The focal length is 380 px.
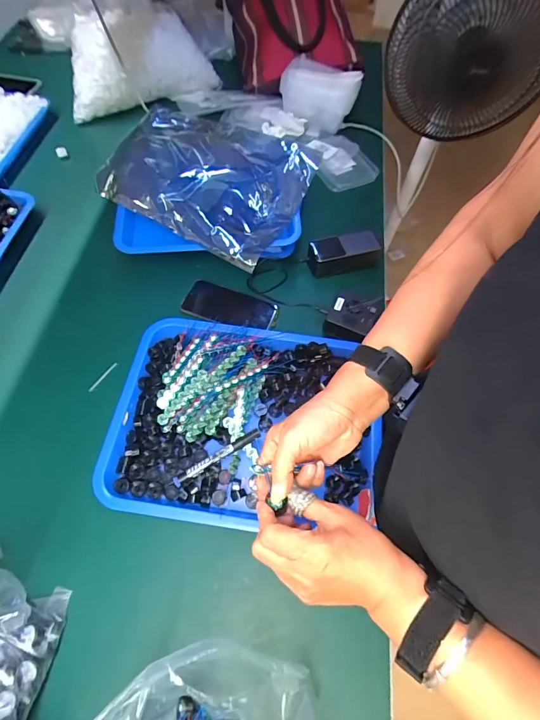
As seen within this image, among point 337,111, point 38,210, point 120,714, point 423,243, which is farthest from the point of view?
point 423,243

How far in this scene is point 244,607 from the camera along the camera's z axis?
0.47 m

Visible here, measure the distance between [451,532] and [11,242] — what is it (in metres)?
0.81

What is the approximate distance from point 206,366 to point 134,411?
12.6 centimetres

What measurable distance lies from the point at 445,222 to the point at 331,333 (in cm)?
137.5

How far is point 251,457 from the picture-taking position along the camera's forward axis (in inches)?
21.17

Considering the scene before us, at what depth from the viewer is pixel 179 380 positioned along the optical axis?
554 millimetres

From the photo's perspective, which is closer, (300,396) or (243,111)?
(300,396)

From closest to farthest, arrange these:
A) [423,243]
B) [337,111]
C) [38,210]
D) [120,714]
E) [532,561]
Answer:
[532,561], [120,714], [38,210], [337,111], [423,243]

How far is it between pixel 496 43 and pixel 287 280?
52.8 centimetres

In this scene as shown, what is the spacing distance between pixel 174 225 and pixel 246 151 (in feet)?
0.64

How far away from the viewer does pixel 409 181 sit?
100.3cm

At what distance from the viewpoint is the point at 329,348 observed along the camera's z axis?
0.61 metres

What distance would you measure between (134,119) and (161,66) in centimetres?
19.7

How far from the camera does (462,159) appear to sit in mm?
1505

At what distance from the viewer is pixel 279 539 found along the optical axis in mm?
303

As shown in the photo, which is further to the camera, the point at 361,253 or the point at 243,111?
the point at 243,111

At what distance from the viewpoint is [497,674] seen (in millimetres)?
244

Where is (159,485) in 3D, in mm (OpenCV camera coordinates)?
(-152, 172, 517)

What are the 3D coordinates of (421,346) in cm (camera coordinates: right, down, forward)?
(14.4, -1.3, 35.7)

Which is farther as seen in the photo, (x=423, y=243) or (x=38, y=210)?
(x=423, y=243)

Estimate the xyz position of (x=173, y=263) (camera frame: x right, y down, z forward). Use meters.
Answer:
(-0.187, -0.188, 0.733)

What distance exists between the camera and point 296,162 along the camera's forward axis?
68.9 cm
